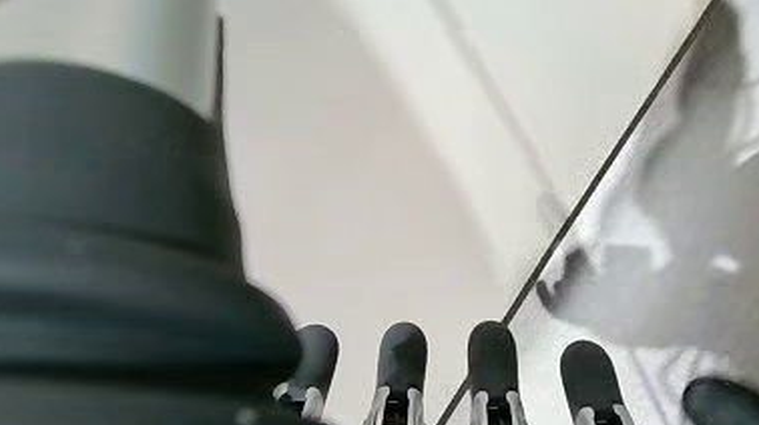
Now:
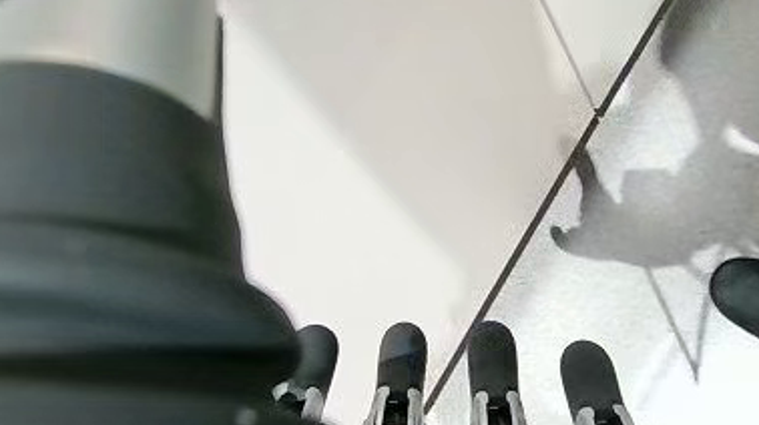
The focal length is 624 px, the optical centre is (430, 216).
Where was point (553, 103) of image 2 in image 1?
[522, 207]
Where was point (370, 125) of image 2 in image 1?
[321, 239]
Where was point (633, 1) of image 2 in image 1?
[603, 116]
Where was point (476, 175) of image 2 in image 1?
[439, 284]
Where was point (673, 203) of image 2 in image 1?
[644, 315]
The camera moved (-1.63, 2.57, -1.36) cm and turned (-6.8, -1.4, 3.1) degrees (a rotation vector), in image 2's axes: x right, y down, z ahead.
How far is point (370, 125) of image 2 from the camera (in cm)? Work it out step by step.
Same point in image 1: (321, 239)
Lens distortion: small
Without the rotation = (321, 239) rotated by (6.8, 1.4, -3.1) degrees = (336, 170)
Disparity in y = 170 - 125 = 45 px
Pixels from centre = 170 - 216 = -46 px
Depth = (focal length * move down - pixels from centre * move ahead) / disparity = (624 * 2.57 - (-46) * (-1.36)) / 45 = (1603.68 - 62.56) / 45 = 1541.12 / 45 = 34.2 cm
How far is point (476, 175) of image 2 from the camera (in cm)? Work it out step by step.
Same point in image 1: (439, 284)
Lens distortion: small
Without the rotation = (439, 284) rotated by (6.8, 1.4, -3.1) degrees = (456, 209)
Disparity in y = 209 - 175 = 34 px
Pixels from centre = 209 - 216 = -7 px
Depth = (focal length * move down - pixels from centre * move ahead) / disparity = (624 * 2.57 - (-7) * (-1.36)) / 34 = (1603.68 - 9.52) / 34 = 1594.16 / 34 = 46.9 cm
